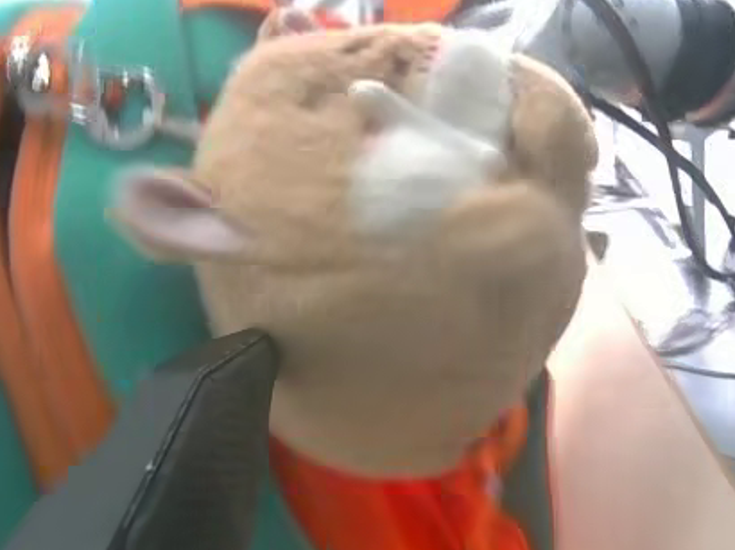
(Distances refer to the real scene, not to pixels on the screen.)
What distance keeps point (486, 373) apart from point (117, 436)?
0.182 feet

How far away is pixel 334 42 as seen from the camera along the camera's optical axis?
0.376 ft

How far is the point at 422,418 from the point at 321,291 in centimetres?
2.7

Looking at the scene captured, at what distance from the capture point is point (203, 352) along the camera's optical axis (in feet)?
0.30

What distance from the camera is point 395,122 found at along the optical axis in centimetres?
10.4

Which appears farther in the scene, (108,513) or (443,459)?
(443,459)

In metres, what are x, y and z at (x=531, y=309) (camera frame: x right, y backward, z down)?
(0.024, -0.103, 0.005)

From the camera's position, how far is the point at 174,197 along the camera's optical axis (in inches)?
4.16

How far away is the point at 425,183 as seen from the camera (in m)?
0.10

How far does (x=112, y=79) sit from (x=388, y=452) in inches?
3.09

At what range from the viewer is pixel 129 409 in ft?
0.25

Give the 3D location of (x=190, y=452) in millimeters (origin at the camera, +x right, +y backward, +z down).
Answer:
(-17, -71, 18)

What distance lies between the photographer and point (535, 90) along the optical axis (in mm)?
111

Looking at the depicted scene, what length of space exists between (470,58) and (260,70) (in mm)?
33

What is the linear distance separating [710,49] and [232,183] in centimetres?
30.0

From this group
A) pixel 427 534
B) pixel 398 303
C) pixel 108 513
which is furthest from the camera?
pixel 427 534

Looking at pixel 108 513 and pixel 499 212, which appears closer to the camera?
pixel 108 513

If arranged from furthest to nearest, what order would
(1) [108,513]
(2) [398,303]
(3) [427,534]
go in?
(3) [427,534] > (2) [398,303] > (1) [108,513]

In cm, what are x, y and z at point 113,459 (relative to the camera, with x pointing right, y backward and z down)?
(-2.3, -6.8, 1.7)

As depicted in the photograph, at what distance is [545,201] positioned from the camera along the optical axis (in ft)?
0.34

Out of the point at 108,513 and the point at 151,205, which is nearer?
the point at 108,513

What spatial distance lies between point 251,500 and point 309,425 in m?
0.02

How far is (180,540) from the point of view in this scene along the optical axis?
6.8 cm
